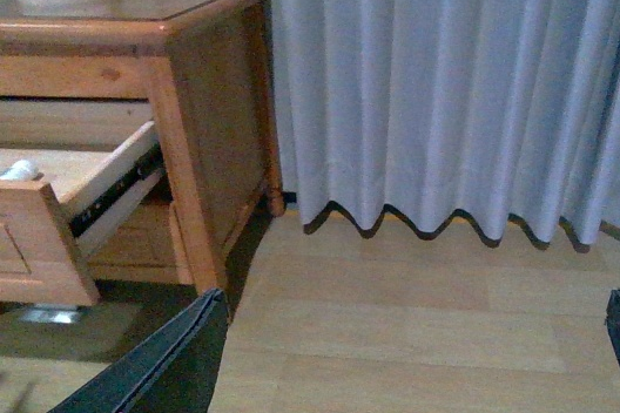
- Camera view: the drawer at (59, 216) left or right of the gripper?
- Confirmed: left.
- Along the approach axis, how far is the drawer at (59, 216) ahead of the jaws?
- The drawer at (59, 216): 10.5 in.
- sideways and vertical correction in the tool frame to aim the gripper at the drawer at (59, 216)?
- Shift 11.3 in to the left and 5.7 in down.
